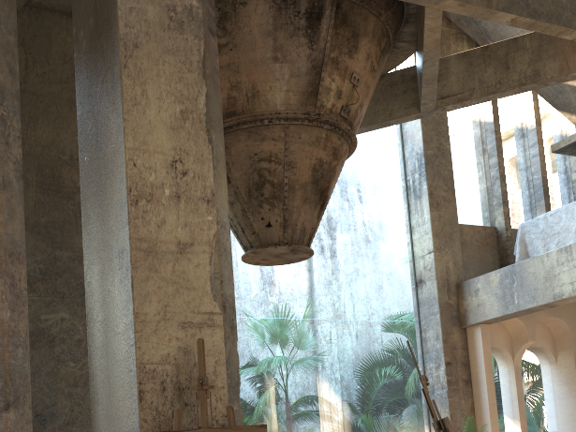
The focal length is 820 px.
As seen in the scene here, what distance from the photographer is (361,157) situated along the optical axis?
6000 cm

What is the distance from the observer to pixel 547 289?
11778mm

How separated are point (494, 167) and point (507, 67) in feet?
12.9

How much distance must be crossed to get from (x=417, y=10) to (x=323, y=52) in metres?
1.71

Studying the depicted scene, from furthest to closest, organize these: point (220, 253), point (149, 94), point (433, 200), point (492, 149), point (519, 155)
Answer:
point (519, 155) > point (492, 149) > point (433, 200) > point (220, 253) > point (149, 94)

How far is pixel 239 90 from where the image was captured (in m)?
8.86

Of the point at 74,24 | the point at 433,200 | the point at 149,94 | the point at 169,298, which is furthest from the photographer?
the point at 433,200

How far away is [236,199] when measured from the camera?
9.14 m

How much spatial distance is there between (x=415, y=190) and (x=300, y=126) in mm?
5414

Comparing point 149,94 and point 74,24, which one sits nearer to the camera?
point 149,94

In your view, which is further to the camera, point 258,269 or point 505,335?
point 258,269

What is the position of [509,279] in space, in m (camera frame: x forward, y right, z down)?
(12.42, 3.27, 0.95)

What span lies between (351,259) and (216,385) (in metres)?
52.6

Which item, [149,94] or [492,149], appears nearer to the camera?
[149,94]

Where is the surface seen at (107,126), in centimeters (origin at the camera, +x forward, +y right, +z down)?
(586, -125, -61)

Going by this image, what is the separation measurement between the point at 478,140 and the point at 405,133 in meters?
39.8

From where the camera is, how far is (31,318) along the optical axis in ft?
27.3

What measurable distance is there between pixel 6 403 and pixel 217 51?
388cm

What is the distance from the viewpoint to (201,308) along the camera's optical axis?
5.40m

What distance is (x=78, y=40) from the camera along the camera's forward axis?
665cm

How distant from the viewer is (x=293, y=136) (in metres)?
8.96

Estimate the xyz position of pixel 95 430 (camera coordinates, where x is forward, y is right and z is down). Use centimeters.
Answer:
(578, -141, 154)

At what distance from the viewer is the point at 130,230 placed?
5330 mm
